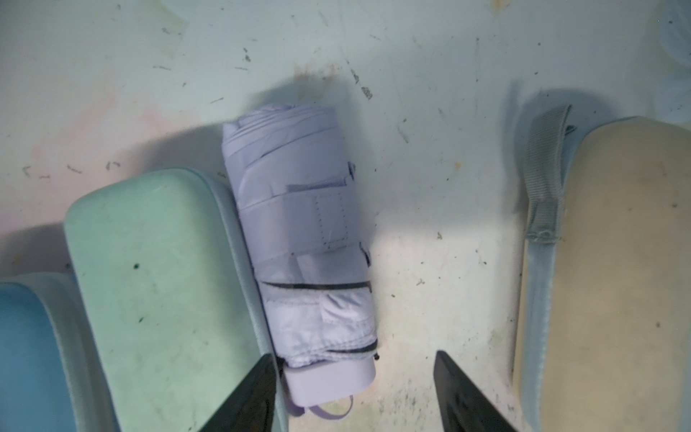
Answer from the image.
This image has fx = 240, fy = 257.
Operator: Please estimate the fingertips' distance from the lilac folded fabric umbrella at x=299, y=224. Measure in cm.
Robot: 6.6 centimetres
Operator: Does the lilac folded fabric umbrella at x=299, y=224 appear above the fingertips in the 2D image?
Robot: Yes
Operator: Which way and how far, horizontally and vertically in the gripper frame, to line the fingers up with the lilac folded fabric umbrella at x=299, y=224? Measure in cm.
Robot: Left by 2.7 centimetres, then up by 3.0 centimetres
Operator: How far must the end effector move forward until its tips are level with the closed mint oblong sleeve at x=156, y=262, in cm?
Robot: 3.6 centimetres
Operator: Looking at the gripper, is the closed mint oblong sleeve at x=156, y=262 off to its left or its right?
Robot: Left
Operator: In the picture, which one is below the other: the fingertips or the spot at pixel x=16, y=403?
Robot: The spot at pixel x=16, y=403
